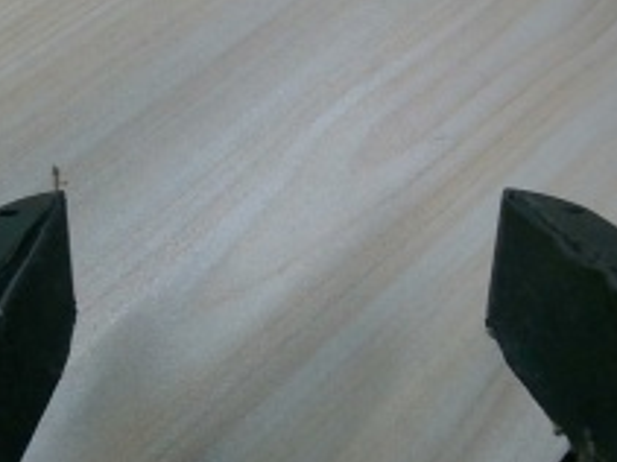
Checking: how far is the spot at (530, 302) from my camera right now? No need to be exact.
Answer:
I'd say 9 cm.
What's the distance from my viewpoint to the spot at (513, 273)? No need to be exact.
Answer:
Looks like 9 cm.
Estimate how far from the lens the spot at (182, 428) is. No need to be exact.
Answer:
Looks like 12 cm.
